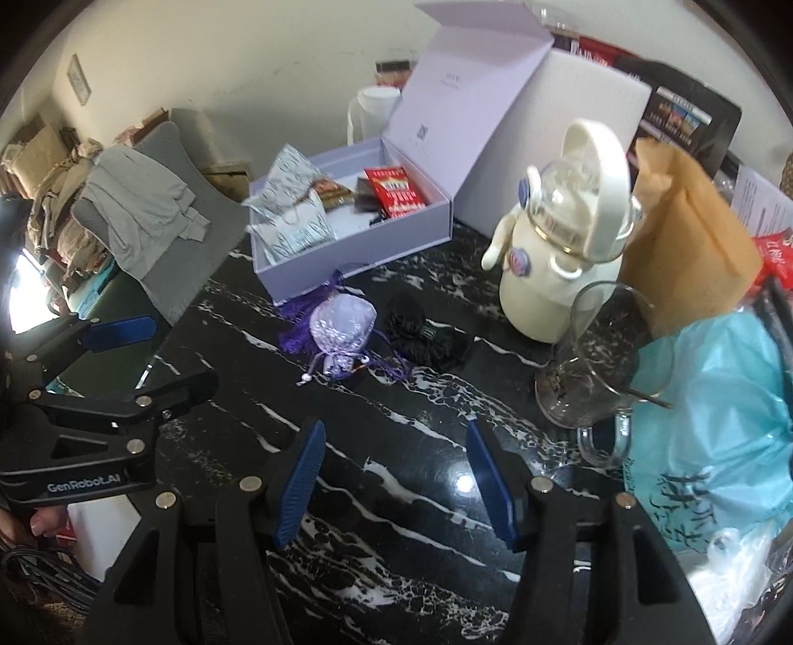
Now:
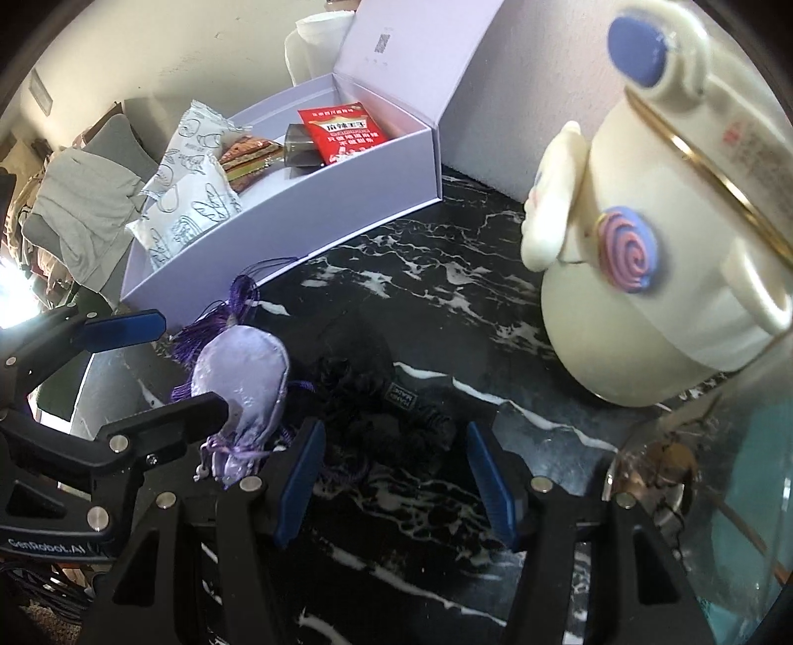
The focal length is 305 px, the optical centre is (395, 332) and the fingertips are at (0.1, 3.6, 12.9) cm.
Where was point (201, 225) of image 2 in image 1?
[315, 236]
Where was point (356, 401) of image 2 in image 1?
[405, 335]
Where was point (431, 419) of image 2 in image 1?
[442, 341]
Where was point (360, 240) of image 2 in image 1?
[405, 258]
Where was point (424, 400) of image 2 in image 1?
[439, 334]
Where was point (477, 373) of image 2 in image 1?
[466, 327]
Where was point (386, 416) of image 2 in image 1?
[420, 343]
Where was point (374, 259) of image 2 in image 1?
[413, 269]
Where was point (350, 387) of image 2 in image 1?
[403, 329]
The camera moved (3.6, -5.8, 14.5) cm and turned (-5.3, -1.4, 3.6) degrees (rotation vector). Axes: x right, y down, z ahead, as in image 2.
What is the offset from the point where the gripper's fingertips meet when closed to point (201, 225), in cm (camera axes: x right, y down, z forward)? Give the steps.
In image 1: (315, 236)
Lens distortion: too large to triangulate
Depth by eye ~ 16.7 cm
Right of the camera ~ -13.1 cm
Down from the camera ~ -7.3 cm
From the fingertips = (right, down, depth) - fingertips = (-13.1, -7.3, 16.7) - (0.1, 3.6, 12.9) = (-13.2, -10.9, 3.8) cm
Is that point where the fingertips would close? no
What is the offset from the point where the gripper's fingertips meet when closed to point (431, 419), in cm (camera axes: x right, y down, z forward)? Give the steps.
In image 1: (442, 341)
Lens distortion: small
With the camera's turn undone = (442, 341) rotated by (5.3, 1.4, -3.6) degrees = (449, 310)
Disparity in y = 310 - 419 = -109 px
Pixels from centre = 310 - 332 = -22 px
Depth = (focal length * move down - pixels from centre * move ahead) / disparity = (305 * (-5.8) - (-22) * 14.5) / (-109) = (-1769 - (-319)) / (-109) = -1450 / (-109) = 13.3 cm
Right of the camera = (x - centre x) * depth / focal length = (431 - 395) * 13.3 / 305 = 1.6 cm
Down from the camera = (y - centre y) * depth / focal length = (419 - 332) * 13.3 / 305 = 3.8 cm
From the fingertips = (right, down, depth) - fingertips = (1.6, 3.8, 13.3) - (0.1, 3.6, 12.9) = (1.5, 0.2, 0.4) cm
Is that point where the fingertips would close? yes
